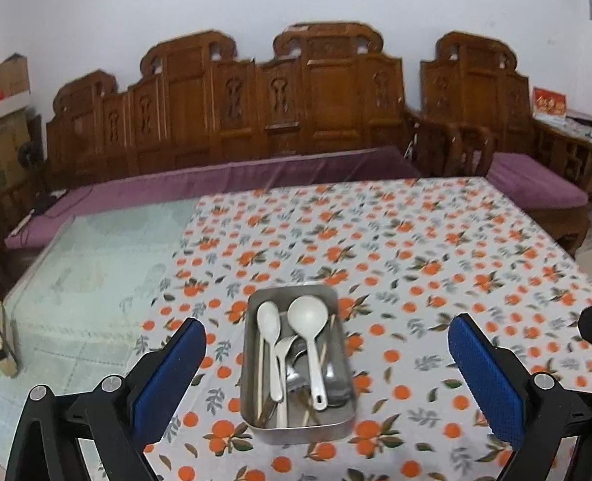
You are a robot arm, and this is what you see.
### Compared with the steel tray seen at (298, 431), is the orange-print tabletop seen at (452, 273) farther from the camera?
yes

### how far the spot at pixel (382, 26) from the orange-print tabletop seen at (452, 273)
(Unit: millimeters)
1308

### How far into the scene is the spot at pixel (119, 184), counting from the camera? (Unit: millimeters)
1367

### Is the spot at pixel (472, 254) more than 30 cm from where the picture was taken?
yes

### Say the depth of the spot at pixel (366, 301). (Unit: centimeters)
45.4

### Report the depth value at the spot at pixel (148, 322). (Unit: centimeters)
45.1

